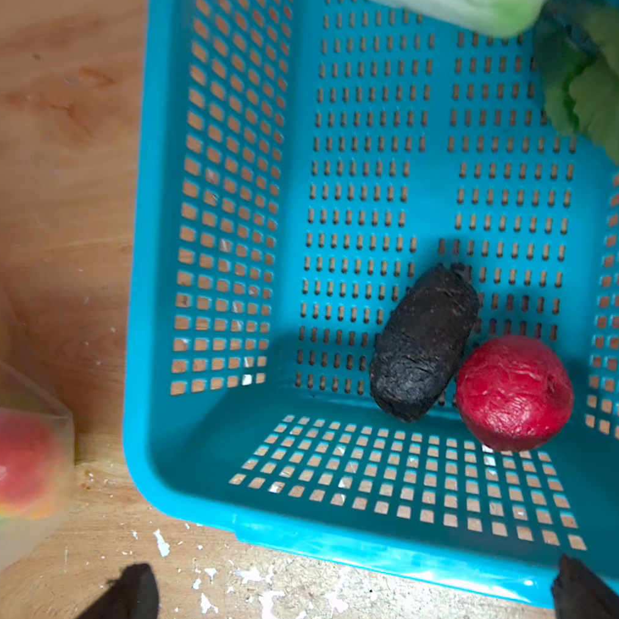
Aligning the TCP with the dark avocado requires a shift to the right.
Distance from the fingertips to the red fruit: 142 millimeters.
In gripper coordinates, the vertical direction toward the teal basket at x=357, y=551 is down.
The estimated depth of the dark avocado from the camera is 227 millimeters.
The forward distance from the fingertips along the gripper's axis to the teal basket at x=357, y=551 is 59 millimeters.
